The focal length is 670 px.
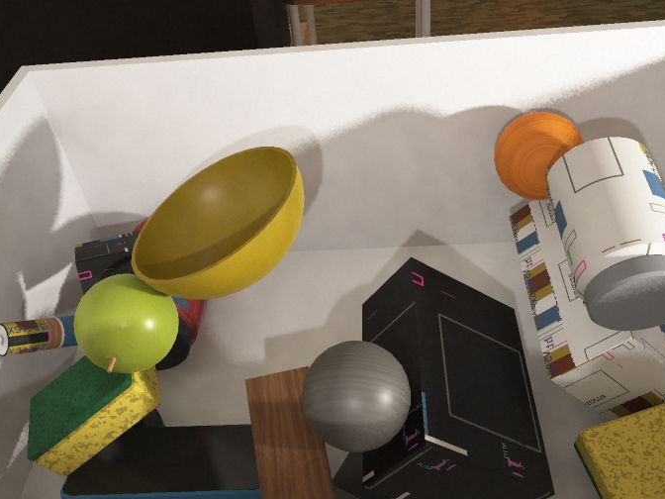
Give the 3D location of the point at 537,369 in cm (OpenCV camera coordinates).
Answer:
(16.9, 9.9, 55.0)

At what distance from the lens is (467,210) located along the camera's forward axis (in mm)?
635

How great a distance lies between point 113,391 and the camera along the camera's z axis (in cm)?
43.2

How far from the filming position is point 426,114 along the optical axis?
564mm

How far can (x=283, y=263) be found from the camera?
2.194ft

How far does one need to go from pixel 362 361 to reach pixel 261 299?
0.862 feet

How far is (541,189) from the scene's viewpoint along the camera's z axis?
0.518 meters

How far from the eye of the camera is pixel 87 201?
64.3cm

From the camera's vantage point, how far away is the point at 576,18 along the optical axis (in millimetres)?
2617

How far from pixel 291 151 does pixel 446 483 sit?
1.028 feet

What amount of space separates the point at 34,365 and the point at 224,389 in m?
0.153

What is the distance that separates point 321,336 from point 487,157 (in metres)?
0.217

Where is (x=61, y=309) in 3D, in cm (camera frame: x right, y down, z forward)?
(-23.8, 5.3, 58.6)

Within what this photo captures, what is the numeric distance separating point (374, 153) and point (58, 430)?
1.103 ft

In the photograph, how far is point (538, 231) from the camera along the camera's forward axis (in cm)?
54.2

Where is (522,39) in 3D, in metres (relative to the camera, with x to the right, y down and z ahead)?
(0.147, -0.162, 0.516)

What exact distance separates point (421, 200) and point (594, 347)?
234 millimetres

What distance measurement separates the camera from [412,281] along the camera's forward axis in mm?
480
